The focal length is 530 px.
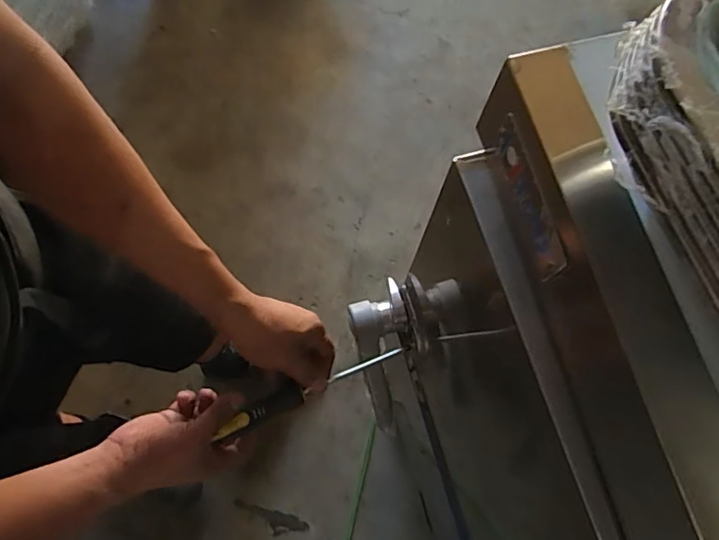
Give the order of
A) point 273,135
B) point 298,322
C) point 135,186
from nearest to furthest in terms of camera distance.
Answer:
1. point 135,186
2. point 298,322
3. point 273,135

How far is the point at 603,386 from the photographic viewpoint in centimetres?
27.5

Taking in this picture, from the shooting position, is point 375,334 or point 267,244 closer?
point 375,334

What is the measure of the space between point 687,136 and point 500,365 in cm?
137.4

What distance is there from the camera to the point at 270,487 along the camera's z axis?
125.0cm

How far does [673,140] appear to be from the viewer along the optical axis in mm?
163

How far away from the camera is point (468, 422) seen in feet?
4.69

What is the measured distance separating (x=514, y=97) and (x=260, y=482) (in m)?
1.20

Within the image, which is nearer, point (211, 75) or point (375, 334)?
point (375, 334)

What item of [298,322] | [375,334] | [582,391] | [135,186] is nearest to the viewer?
[582,391]

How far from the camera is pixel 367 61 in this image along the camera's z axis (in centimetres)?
160.2

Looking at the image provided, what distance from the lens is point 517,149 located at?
0.26 metres

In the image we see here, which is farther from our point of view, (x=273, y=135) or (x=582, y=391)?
(x=273, y=135)

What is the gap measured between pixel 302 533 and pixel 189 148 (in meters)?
1.05

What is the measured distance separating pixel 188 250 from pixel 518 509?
113.3 cm

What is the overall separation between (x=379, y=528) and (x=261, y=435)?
34.9 centimetres

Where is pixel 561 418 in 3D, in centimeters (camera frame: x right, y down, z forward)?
(10.1, 7.4, 27.3)

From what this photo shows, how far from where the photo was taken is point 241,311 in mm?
462

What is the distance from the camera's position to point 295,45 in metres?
1.58

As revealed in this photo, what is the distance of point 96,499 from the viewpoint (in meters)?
0.41

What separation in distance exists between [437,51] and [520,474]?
1.22 metres

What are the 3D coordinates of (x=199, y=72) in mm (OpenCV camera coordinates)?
(-482, -594, 1547)

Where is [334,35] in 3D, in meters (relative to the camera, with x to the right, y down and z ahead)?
(-0.080, -0.719, 1.603)
